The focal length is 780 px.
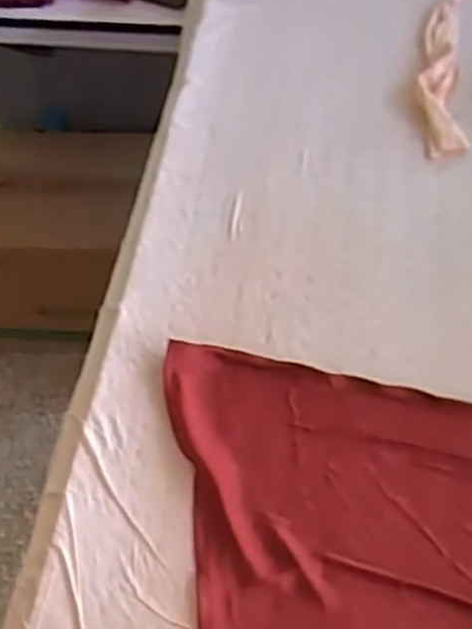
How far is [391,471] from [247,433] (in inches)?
3.72

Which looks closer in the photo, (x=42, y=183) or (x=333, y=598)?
(x=333, y=598)

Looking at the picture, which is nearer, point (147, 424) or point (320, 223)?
point (147, 424)

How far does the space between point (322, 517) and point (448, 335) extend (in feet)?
0.58

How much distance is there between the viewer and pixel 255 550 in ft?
1.52

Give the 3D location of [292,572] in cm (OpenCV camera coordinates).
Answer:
(3.3, 15.2, 45.7)

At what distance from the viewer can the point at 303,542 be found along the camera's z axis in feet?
1.54

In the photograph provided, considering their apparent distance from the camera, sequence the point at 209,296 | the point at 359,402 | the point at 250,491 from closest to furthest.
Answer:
the point at 250,491 → the point at 359,402 → the point at 209,296

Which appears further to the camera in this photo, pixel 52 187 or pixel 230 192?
pixel 52 187

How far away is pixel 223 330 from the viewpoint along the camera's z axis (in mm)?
585

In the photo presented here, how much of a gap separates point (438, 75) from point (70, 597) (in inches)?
23.21

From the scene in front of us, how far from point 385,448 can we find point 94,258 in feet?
3.50

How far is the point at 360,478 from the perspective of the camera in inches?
19.70

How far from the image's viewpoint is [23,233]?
1501mm

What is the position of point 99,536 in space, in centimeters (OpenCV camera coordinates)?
(-8.4, 13.8, 46.8)

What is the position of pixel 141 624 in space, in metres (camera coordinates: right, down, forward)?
(-0.054, 0.179, 0.435)

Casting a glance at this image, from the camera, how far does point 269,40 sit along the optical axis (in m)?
0.89

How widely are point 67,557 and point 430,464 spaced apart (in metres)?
0.24

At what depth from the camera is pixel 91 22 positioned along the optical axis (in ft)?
3.72

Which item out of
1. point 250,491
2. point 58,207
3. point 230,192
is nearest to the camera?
point 250,491

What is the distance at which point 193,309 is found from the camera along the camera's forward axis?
1.963ft

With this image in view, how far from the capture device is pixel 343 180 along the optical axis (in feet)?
2.32

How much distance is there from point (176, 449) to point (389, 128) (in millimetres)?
391
